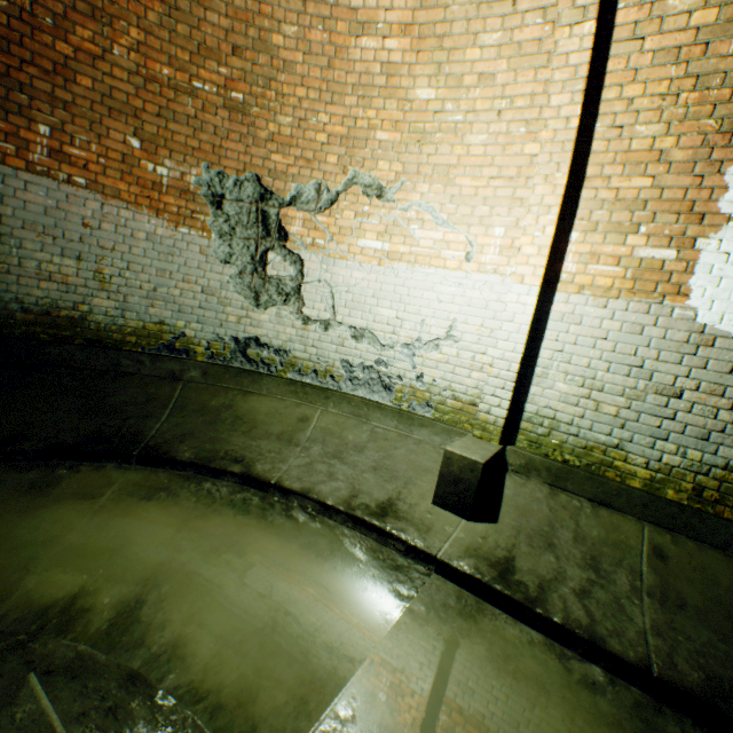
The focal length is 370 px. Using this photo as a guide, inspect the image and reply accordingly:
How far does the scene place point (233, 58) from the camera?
12.2 feet

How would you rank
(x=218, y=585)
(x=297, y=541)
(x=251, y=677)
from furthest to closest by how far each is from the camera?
(x=297, y=541), (x=218, y=585), (x=251, y=677)

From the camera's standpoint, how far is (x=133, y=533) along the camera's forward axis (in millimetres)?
2373

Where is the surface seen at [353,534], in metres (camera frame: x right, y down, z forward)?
(-0.10, 1.31, 2.87)

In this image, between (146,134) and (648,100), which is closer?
(648,100)

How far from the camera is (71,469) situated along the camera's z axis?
294 centimetres

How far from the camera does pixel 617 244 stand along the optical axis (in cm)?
322

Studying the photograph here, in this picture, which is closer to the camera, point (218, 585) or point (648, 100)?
point (218, 585)

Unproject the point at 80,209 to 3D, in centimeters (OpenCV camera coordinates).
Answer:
(-302, -166, 387)

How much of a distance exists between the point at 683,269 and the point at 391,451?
302cm

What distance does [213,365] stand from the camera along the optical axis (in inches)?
178

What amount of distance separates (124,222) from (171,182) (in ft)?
2.25

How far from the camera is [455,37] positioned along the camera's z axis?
3230 mm

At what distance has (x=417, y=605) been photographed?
227cm

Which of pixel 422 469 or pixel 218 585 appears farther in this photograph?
pixel 422 469

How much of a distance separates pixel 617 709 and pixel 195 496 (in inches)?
116

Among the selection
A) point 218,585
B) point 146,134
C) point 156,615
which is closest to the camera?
point 156,615

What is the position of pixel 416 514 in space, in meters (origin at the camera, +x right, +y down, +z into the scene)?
(0.42, 1.24, 3.08)

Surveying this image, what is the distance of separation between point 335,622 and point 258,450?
6.43 ft

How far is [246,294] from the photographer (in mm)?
4543

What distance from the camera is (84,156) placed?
12.4ft

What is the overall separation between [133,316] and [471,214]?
399 cm

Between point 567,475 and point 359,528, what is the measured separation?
199cm
